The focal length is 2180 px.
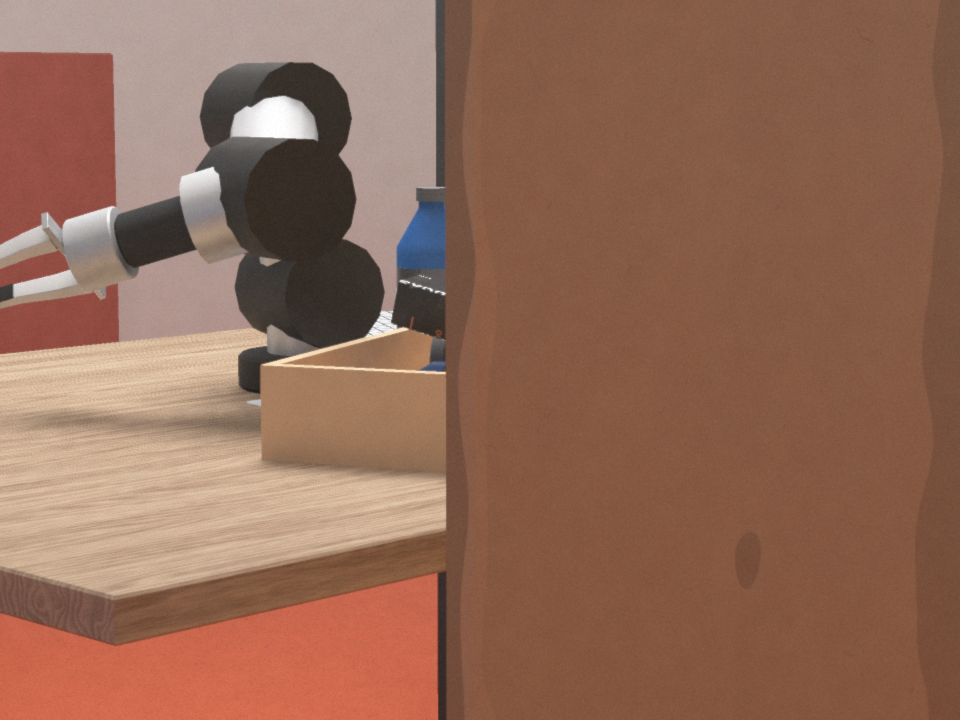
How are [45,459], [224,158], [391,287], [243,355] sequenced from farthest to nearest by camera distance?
[391,287], [243,355], [224,158], [45,459]

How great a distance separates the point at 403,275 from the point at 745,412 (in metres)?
0.983

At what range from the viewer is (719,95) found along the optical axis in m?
1.138

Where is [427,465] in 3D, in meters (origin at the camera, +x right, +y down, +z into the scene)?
(-0.040, 0.080, 1.660)

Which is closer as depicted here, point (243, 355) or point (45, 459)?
point (45, 459)

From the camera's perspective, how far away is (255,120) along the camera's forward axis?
1.967m

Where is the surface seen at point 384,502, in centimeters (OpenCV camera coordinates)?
(-6.7, 10.0, 153.6)

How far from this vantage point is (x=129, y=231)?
1.899m

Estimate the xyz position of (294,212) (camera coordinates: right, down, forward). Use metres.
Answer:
(-0.157, -0.125, 1.851)

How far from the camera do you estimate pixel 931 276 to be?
51.26 inches

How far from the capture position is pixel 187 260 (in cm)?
536.2

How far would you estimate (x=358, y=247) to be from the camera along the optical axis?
2.073m

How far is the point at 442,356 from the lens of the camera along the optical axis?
1.849 meters

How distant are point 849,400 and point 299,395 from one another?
0.564 meters

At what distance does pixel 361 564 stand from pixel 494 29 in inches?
19.01

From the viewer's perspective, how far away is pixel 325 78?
2.037 m

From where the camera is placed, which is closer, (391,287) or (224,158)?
(224,158)

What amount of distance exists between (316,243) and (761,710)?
2.540ft

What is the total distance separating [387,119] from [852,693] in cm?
455.1

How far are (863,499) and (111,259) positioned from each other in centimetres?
84.7

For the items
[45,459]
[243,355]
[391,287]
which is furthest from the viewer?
[391,287]

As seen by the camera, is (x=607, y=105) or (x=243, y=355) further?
(x=243, y=355)

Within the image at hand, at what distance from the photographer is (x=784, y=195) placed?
118.7 cm
